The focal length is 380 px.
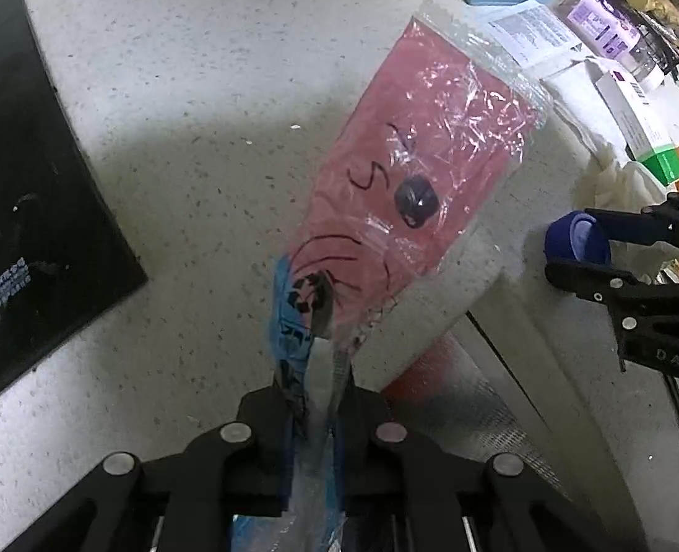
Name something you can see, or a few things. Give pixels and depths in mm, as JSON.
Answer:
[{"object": "pink plastic bag", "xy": [420, 166], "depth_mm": 91}]

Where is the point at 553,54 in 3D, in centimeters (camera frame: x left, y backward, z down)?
(-18.9, -24.5, -18.6)

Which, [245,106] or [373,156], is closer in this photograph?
[373,156]

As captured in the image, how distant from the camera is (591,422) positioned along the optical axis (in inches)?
6.96

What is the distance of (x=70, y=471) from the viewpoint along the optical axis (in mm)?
117

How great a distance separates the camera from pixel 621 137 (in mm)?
250

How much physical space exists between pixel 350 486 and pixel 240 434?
2.7cm

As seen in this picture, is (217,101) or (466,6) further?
(466,6)

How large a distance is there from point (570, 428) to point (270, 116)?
0.783ft

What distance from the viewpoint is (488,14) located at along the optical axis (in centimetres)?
24.6

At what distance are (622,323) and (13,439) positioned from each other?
0.28 meters

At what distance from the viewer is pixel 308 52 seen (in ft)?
0.64

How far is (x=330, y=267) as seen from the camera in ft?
0.31

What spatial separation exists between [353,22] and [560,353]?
0.24 metres

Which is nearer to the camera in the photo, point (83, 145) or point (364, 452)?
point (364, 452)

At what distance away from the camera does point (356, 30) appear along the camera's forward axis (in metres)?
0.21

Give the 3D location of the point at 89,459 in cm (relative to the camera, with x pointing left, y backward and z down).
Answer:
(10.5, -12.2, 8.1)

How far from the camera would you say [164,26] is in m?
0.18
